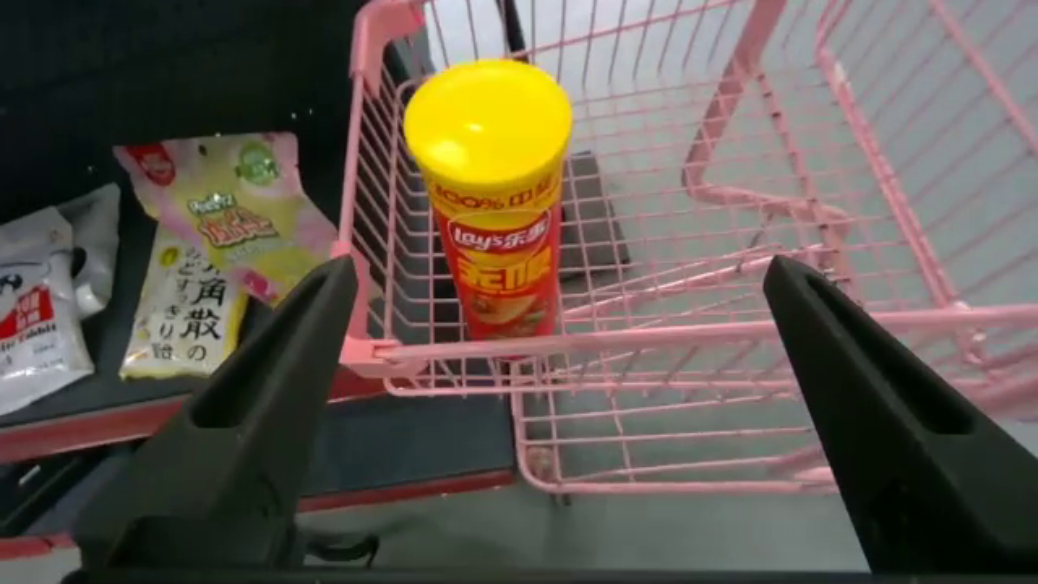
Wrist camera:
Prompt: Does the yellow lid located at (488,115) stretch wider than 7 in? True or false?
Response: False

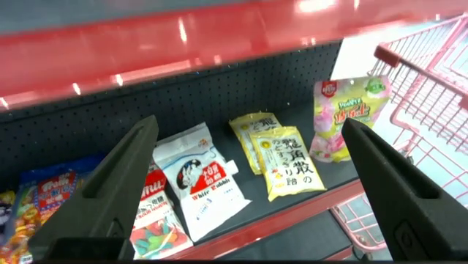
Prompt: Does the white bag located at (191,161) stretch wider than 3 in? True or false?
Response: True

